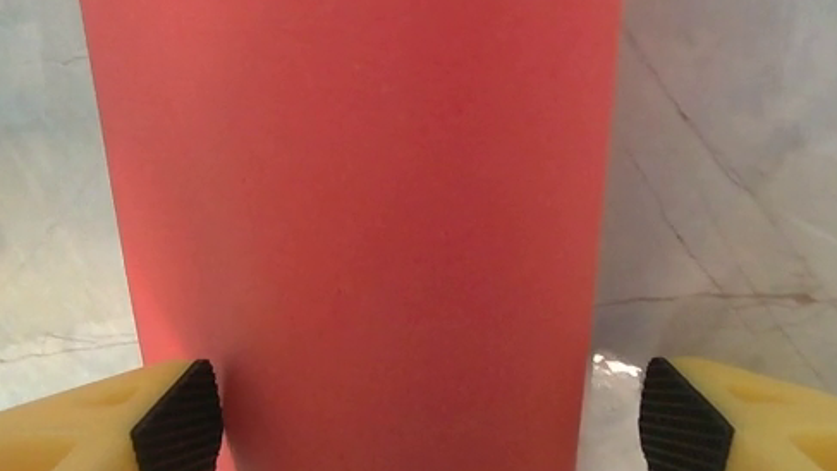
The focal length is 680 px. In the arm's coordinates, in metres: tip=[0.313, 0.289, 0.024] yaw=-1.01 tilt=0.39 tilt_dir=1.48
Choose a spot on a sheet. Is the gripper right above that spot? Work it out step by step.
Sheet: pixel (358, 102)
Spot straight below the gripper: (437, 376)
Offset right in the image ≈ -0.011 m
Offset up in the image ≈ 0.039 m
Image right, in the arm's axes = (cos(yaw), sin(yaw)) = (cos(-1.01), sin(-1.01)) = (0.532, -0.847)
Image up, in the arm's axes = (-sin(yaw), cos(yaw)) = (0.847, 0.532)
Move = offset right × image right + offset up × image up = -0.011 × (0.532, -0.847) + 0.039 × (0.847, 0.532) = (0.027, 0.030) m
New position = tip + move = (0.313, 0.289) + (0.027, 0.030) = (0.340, 0.319) m
Distance to move = √(0.027² + 0.030²) = 0.040 m
Lined up (within 0.02 m)? 0.040 ≥ 0.02, so no
